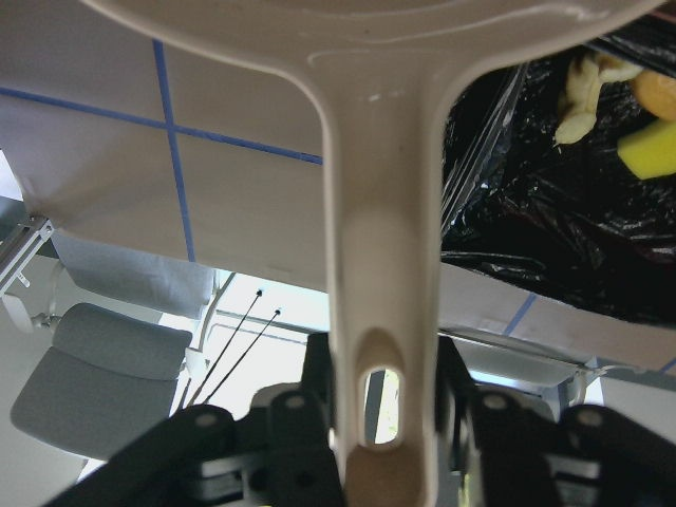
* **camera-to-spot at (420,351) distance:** 14 centimetres
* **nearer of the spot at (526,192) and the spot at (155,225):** the spot at (526,192)
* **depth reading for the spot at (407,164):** 13 centimetres
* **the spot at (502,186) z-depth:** 47 centimetres
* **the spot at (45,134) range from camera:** 62 centimetres
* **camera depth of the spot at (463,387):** 12 centimetres
